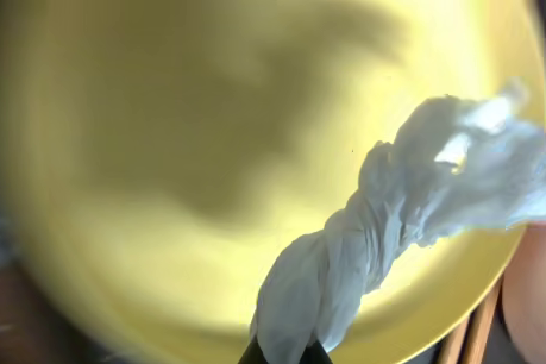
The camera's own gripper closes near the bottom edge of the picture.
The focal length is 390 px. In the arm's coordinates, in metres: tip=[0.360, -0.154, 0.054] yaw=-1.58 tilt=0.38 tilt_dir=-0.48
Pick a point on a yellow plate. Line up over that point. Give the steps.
Yellow plate: pixel (186, 117)
Going straight down, the gripper lands at: (251, 281)
Error right in the image: about -0.024 m
Error up in the image: about 0.064 m
Image right, in the arm's axes = (cos(yaw), sin(yaw)) = (cos(-1.58), sin(-1.58)) = (-0.009, -1.000)
Image up, in the arm's axes = (-sin(yaw), cos(yaw)) = (1.000, -0.009)
Move = error right * image right + error up * image up = -0.024 * (-0.009, -1.000) + 0.064 * (1.000, -0.009) = (0.064, 0.023) m
New position = tip + move = (0.360, -0.154) + (0.064, 0.023) = (0.424, -0.131) m
Distance to move = sqrt(0.064^2 + 0.023^2) = 0.068 m
Lined up before moving (within 0.02 m)? 0.068 >= 0.02, so no
